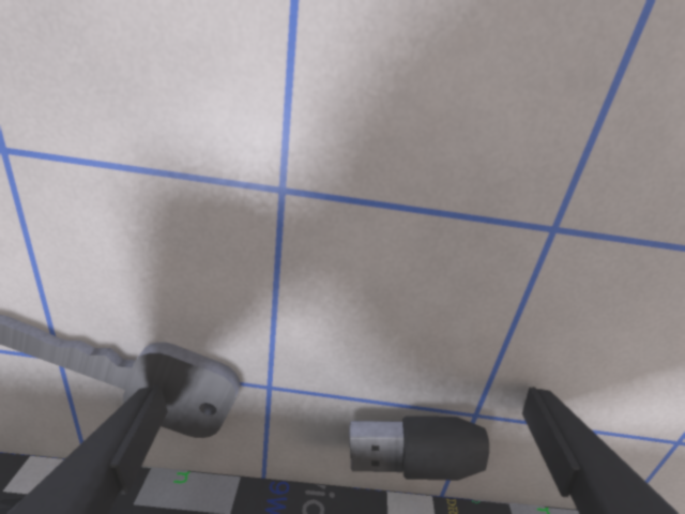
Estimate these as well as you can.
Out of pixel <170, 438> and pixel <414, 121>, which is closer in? pixel <414, 121>
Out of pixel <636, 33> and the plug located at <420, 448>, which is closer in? pixel <636, 33>
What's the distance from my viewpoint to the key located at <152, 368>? 8.8 cm
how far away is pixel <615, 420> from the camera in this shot 9.3 cm
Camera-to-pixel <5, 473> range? 10.5 cm
